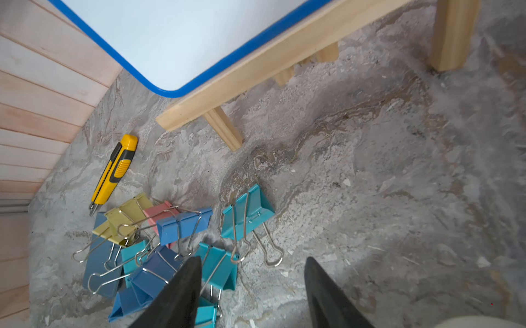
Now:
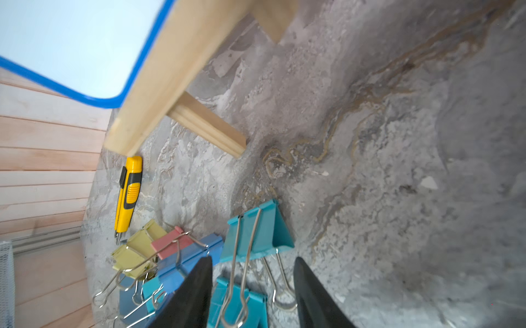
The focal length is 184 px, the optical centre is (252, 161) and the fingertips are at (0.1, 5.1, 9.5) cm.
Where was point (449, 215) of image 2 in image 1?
[354, 200]
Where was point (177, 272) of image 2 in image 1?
[177, 225]
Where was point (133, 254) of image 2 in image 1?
[124, 216]
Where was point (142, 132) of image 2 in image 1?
[188, 117]
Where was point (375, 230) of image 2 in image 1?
[316, 208]
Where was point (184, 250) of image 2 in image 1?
[181, 214]
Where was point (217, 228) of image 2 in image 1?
[205, 204]
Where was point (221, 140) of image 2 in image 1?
[227, 136]
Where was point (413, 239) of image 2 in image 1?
[335, 213]
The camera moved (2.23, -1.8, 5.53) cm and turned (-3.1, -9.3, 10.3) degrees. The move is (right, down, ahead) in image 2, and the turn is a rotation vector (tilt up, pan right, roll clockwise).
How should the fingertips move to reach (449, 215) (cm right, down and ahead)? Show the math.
Same point in image 1: (354, 200)
Lens distortion: small
With the camera's turn undone = (354, 200) rotated by (3.1, 9.3, -10.3) degrees = (401, 170)
Parallax in x = 401 − 449 = -48 px
Pixels from centre = 401 − 252 = 149 px
Depth = (focal length × move right − pixels from centre × move ahead) ÷ parallax = (184 × 2.23 − 149 × 5.53) ÷ (-48) = (410.32 − 823.97) ÷ (-48) = -413.65 ÷ (-48) = 8.6 cm
Right of the camera = (x − centre x) × depth ÷ focal length = (449 − 252) × 8.6 ÷ 184 = 9.2 cm
Down from the camera = (y − centre y) × depth ÷ focal length = (215 − 161) × 8.6 ÷ 184 = 2.5 cm
From the fingertips = (right, down, depth) − fingertips = (9.2, 2.5, 8.6) − (0.1, 5.1, 9.5) = (9.1, -2.6, -0.9) cm
Between the fingers? no
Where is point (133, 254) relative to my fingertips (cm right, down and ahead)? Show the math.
Same point in image 1: (124, 216)
Lens distortion: small
With the camera's turn undone = (124, 216) rotated by (3.1, 9.3, -10.3) degrees = (175, 218)
Parallax in x = 175 − 133 = 42 px
Pixels from centre = 175 − 252 = -77 px
Depth = (focal length × move right − pixels from centre × move ahead) ÷ parallax = (184 × 2.23 − (-77) × 5.53) ÷ 42 = (410.32 − (-425.81)) ÷ 42 = 836.13 ÷ 42 = 19.9 cm
Right of the camera ≈ -12.9 cm
Down from the camera ≈ 9.4 cm
From the fingertips = (right, down, depth) − fingertips = (-12.9, 9.4, 19.9) − (0.1, 5.1, 9.5) = (-13.0, 4.3, 10.4) cm
Between the fingers? no
